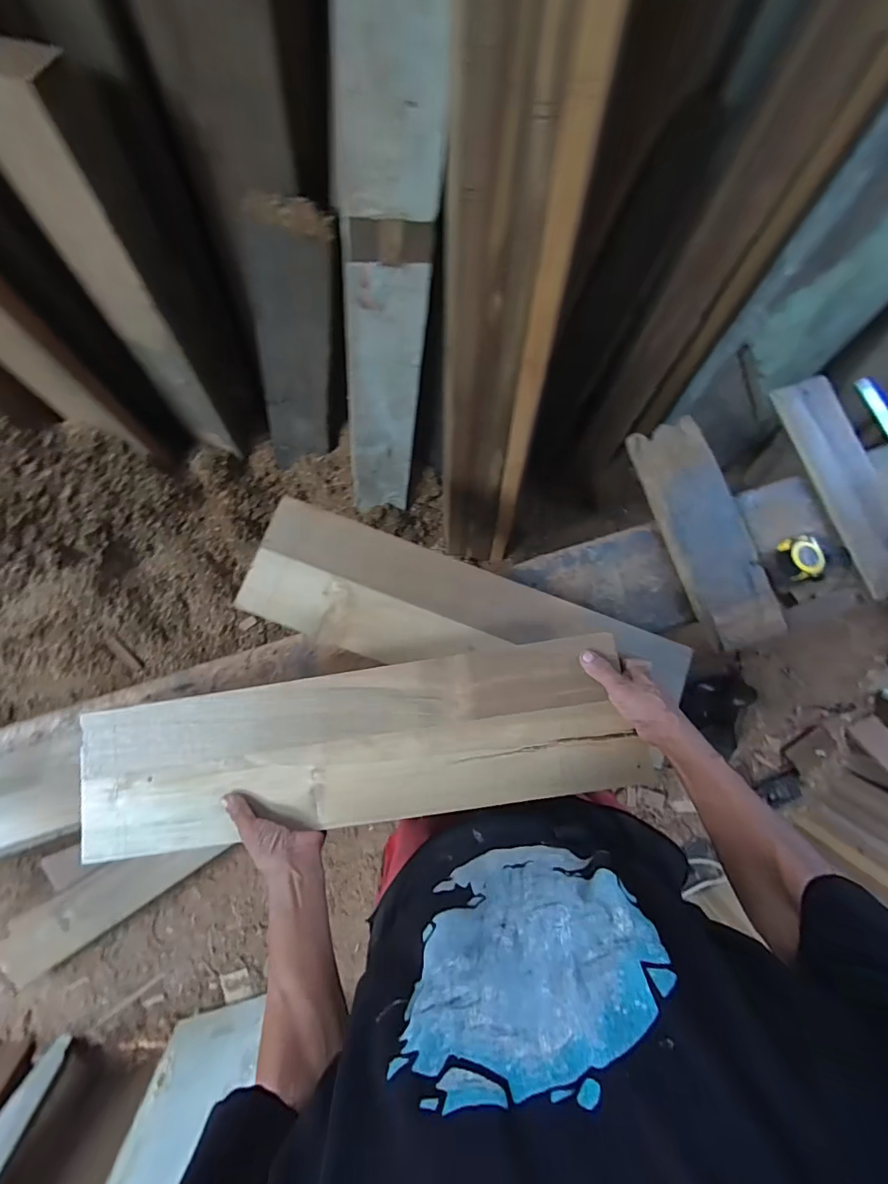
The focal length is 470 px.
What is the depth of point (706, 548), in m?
0.77
